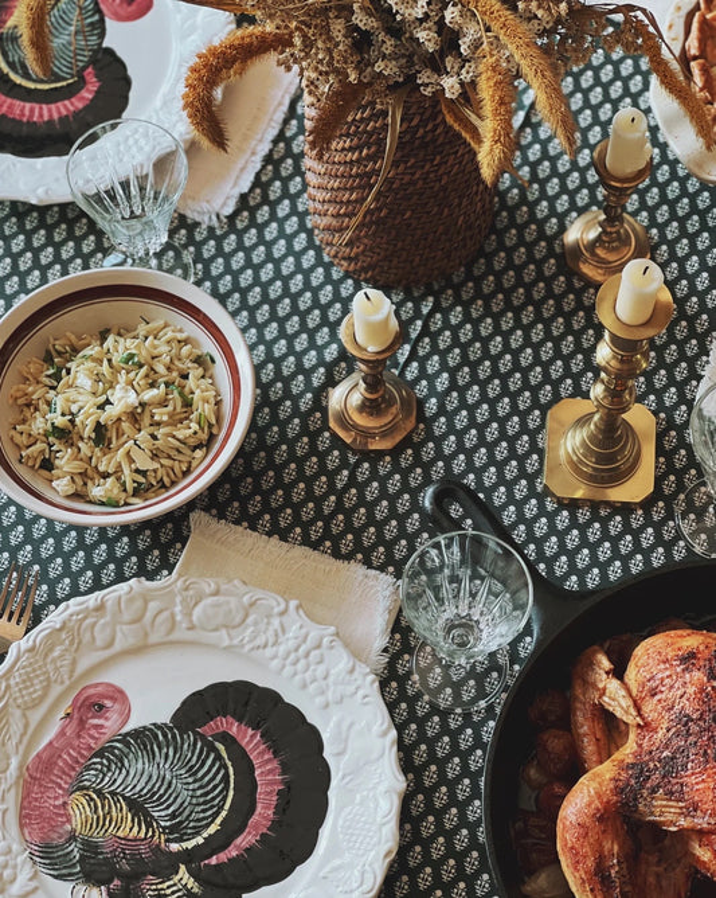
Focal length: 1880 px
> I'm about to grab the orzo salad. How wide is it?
about 0.15 m
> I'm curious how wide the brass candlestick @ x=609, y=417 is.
about 0.07 m
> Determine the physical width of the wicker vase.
about 0.16 m
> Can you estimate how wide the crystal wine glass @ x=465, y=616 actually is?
about 0.08 m
